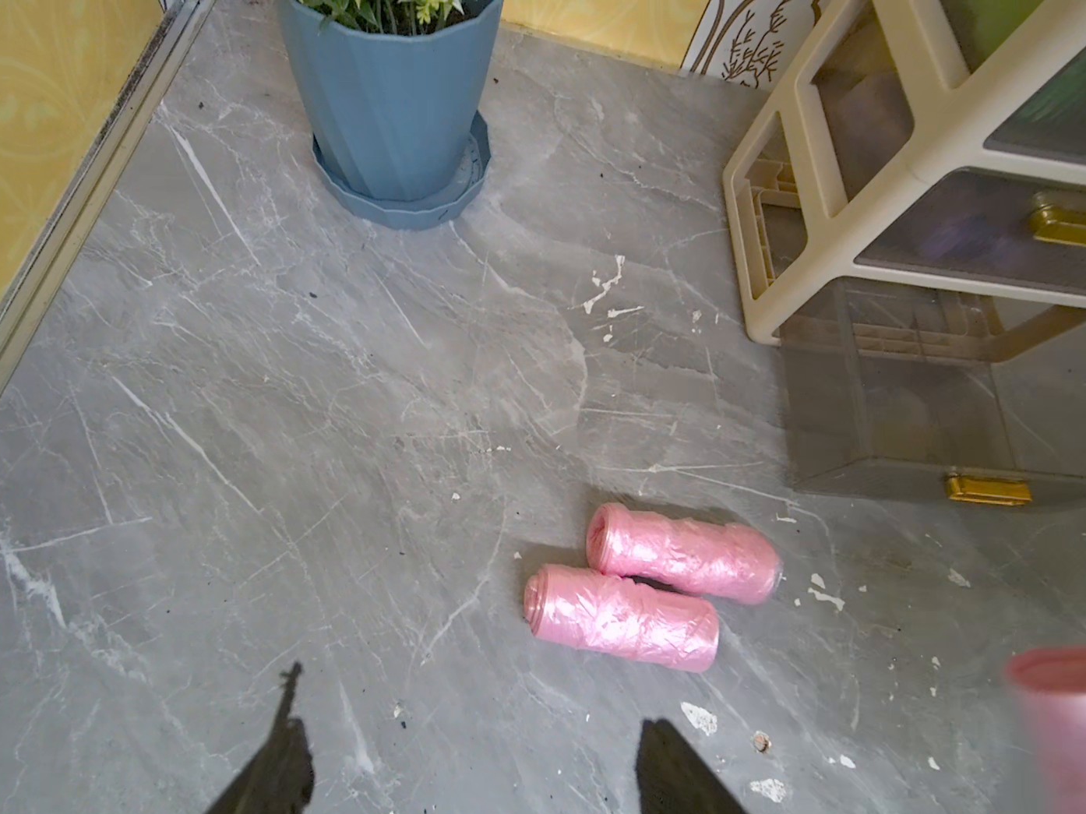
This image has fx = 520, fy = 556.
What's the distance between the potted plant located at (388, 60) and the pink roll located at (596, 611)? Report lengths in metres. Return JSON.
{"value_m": 0.292}
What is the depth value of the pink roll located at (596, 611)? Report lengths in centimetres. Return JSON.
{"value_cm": 27.4}
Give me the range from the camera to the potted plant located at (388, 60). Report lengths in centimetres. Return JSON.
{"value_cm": 27.4}
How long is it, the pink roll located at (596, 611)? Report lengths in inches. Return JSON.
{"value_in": 4.0}
